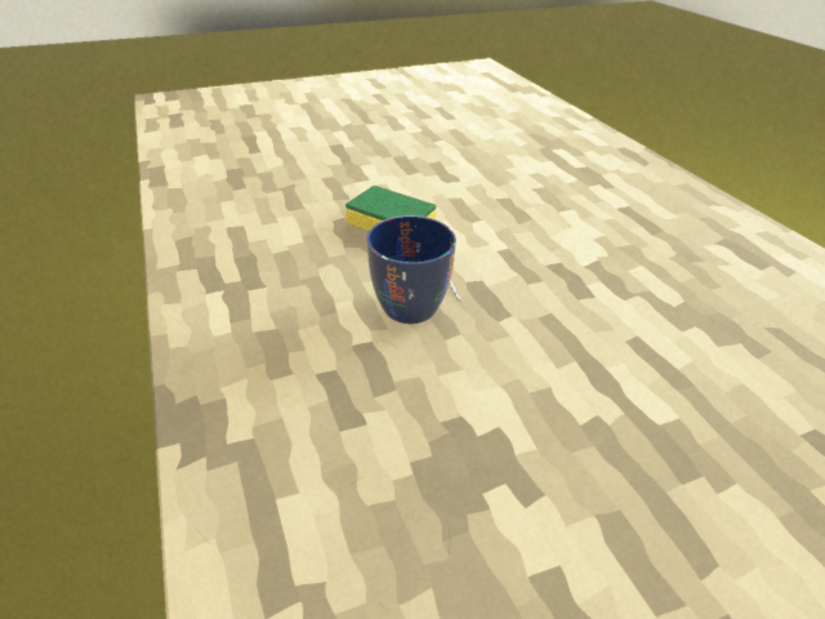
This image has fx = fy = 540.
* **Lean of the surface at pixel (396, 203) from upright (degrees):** 90
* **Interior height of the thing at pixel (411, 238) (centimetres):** 7.3
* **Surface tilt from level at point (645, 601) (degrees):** 0
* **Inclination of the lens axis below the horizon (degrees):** 40
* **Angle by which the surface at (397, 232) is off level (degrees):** 88
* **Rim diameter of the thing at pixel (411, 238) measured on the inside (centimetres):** 7.4
